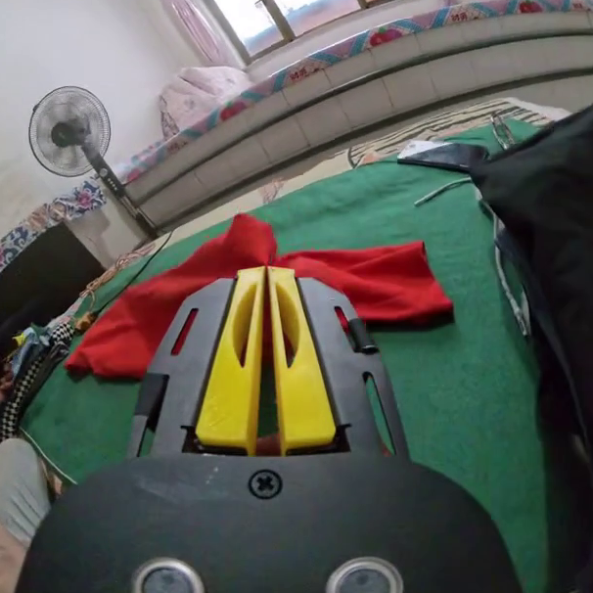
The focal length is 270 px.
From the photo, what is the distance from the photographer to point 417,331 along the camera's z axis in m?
0.29

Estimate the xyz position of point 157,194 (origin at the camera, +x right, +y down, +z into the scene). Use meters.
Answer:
(-0.949, -0.688, 1.628)

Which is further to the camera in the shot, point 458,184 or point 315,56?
point 315,56

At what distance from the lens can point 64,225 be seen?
1.23 meters

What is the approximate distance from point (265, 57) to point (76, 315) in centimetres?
312.9

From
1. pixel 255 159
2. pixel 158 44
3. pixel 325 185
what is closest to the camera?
pixel 325 185

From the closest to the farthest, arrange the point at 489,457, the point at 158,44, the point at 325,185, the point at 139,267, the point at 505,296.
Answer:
the point at 489,457, the point at 505,296, the point at 325,185, the point at 139,267, the point at 158,44

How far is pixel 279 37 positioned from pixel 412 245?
11.095ft

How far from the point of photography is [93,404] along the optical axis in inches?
18.43

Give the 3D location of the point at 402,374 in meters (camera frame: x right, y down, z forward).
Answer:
(0.110, 0.081, 0.269)

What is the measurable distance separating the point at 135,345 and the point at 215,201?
1.34 m

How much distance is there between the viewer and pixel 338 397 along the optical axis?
71mm

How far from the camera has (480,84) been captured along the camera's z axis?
90.7cm

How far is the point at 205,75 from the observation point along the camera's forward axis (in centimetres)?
197.7

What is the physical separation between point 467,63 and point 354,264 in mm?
1360

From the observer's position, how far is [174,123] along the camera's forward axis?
2.10 meters

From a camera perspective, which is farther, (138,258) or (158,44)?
(158,44)

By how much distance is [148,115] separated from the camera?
2.06 metres

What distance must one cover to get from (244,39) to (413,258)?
351.7cm

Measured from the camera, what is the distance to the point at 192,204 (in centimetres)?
167.4

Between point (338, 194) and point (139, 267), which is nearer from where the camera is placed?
point (338, 194)

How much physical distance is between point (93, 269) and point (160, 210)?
0.63 meters

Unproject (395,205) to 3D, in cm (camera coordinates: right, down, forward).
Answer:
(18.4, -16.2, 46.8)
